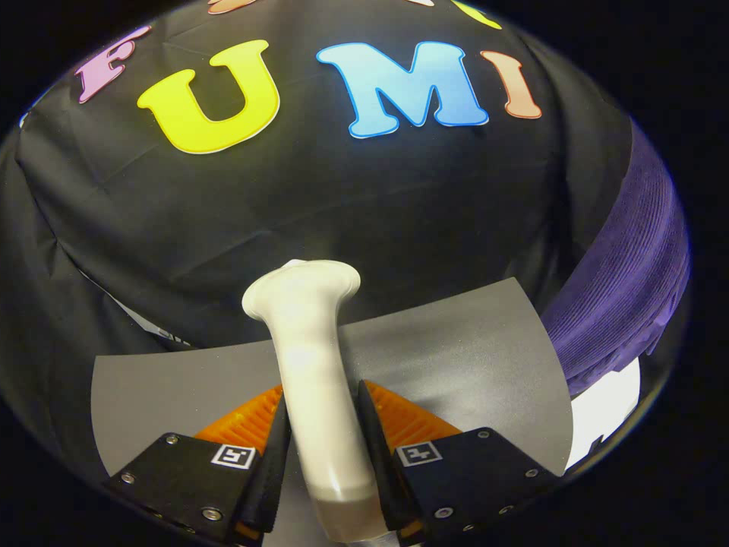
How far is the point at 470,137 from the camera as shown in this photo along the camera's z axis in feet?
1.661

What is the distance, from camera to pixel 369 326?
0.186 meters

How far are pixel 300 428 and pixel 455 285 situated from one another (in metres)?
0.894

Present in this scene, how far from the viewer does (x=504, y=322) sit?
6.85 inches

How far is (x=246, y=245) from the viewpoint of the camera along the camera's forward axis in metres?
0.579

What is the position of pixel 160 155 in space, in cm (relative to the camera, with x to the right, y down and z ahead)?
(-41.0, -30.1, 33.3)

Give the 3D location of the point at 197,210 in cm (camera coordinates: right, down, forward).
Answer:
(-37.4, -17.4, 45.9)

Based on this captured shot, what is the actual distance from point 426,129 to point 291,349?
1.956 feet

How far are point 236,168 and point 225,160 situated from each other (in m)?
0.034

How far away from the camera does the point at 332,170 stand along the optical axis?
1.735 feet

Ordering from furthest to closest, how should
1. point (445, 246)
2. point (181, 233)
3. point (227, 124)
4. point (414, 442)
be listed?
1. point (445, 246)
2. point (181, 233)
3. point (227, 124)
4. point (414, 442)

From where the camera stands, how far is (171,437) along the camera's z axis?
2.01 inches

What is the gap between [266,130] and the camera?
16.24 inches

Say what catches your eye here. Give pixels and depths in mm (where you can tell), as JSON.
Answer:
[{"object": "purple ribbed garment", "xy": [628, 274]}, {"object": "grey mat", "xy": [476, 357], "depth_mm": 160}, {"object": "garment steamer", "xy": [311, 365], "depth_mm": 129}]

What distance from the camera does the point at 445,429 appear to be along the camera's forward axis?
0.274 ft

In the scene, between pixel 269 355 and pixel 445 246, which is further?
pixel 445 246

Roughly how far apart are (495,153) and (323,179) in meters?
0.489
